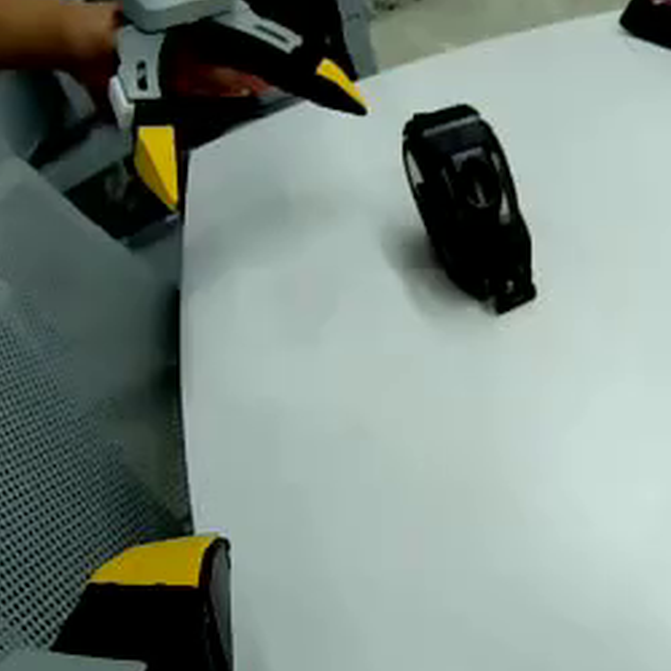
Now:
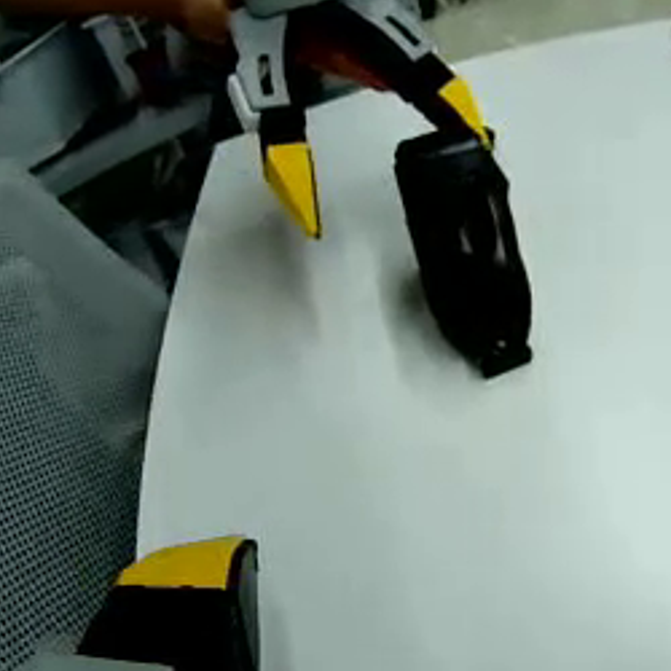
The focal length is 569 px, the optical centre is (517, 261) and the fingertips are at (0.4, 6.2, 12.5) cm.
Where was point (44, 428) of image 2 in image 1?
[74, 409]
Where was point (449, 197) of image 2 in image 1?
[456, 164]
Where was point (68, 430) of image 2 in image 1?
[96, 411]
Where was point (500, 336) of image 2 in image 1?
[508, 278]
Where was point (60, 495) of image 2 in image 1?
[94, 473]
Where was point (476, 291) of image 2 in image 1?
[482, 241]
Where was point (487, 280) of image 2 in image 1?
[492, 232]
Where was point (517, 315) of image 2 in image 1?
[521, 260]
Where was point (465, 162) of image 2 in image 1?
[468, 133]
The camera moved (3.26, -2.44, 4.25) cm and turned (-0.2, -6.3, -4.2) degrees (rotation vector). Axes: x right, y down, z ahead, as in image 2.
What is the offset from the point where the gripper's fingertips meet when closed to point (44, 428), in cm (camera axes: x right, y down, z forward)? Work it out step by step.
In image 1: (74, 409)
Lens distortion: too large to triangulate
Estimated depth ~ 20.6 cm
Right of the camera ~ -24.1 cm
Down from the camera ~ 8.5 cm
Offset = (right, down, depth) - fingertips = (-24.1, 8.5, 20.6) - (0.4, 6.2, 12.5) = (-24.5, 2.3, 8.1) cm
Between the fingers? no
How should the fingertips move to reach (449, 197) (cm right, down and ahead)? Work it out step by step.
In image 1: (456, 164)
Lens distortion: small
With the camera's turn undone = (456, 164) rotated by (0.2, 6.3, 4.2) degrees = (526, 161)
Shift in x = 526 - 449 = 77 px
Pixels from centre = 526 - 517 = 9 px
Depth = (focal length * move right - pixels from centre * move ahead) / shift = (569 * 3.26 - 9 * 4.25) / 77 = (1854.94 - 38.25) / 77 = 1816.69 / 77 = 23.6 cm
Right of the camera = (x - centre x) * depth / focal length = (449 - 517) * 23.6 / 569 = -2.8 cm
Down from the camera = (y - centre y) * depth / focal length = (197 - 261) * 23.6 / 569 = -2.7 cm
Offset = (right, down, depth) - fingertips = (-2.8, -2.7, 23.6) - (0.4, 6.2, 12.5) = (-3.2, -8.9, 11.1) cm
Between the fingers? no
